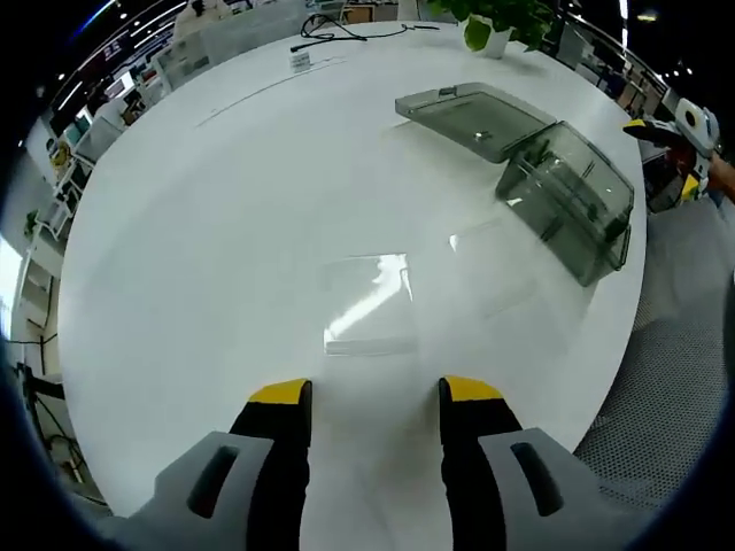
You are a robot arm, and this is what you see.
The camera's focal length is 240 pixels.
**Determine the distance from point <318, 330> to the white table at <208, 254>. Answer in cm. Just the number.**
11.1

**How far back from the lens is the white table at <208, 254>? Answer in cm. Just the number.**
15.8

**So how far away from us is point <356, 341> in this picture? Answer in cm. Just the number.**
13.3

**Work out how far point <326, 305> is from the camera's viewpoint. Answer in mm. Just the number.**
142

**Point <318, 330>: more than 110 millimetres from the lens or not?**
Yes.

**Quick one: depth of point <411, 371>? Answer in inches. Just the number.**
5.0

